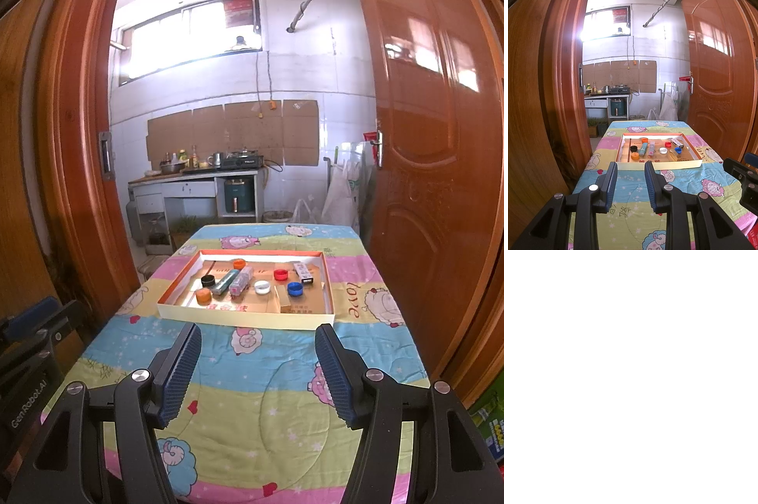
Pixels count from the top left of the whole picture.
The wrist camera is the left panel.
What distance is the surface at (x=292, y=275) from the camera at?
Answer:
50.4 cm
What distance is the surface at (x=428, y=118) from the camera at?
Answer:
51.1 cm
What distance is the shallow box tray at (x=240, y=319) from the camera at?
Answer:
36.7 cm
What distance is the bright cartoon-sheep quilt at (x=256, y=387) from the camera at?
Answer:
26.6 cm
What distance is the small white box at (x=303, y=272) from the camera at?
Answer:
48.5 cm
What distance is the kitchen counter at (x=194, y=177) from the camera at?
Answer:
183.5 cm
